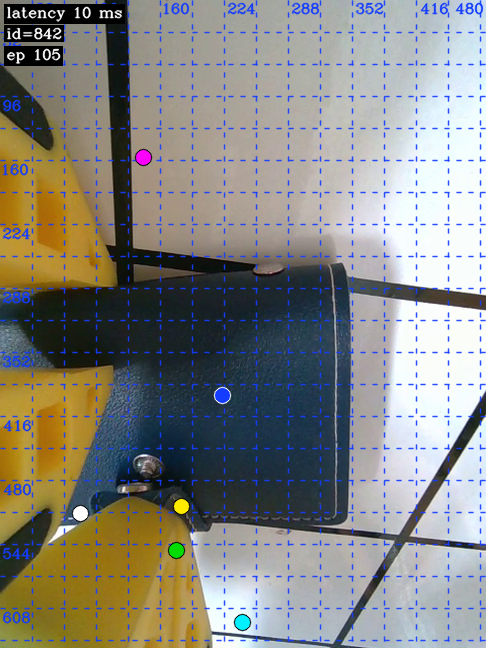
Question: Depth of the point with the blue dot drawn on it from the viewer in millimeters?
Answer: It's about 90mm away.

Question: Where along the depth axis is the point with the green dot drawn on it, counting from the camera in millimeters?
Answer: Looks like 90mm.

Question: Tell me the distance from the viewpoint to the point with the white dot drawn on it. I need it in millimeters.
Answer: Its depth is about 113mm.

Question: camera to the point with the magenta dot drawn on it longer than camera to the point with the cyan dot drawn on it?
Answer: Nope

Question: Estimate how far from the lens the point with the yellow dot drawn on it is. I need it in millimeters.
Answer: It's roughly 103mm from the lens.

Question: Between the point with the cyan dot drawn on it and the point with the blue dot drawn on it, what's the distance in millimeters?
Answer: The distance is about 164mm.

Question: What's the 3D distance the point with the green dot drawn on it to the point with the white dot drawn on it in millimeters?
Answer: Around 39mm, point to point.

